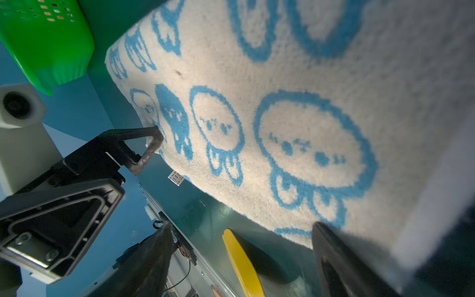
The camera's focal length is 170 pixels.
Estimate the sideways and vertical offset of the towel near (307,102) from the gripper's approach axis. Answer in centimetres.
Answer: 3.0 cm to the right, 6.8 cm up.
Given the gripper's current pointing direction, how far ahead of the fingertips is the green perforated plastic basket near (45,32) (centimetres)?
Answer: 20.8 cm.
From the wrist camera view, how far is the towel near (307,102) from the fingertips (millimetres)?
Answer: 75 mm.
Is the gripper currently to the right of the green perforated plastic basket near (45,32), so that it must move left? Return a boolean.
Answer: True
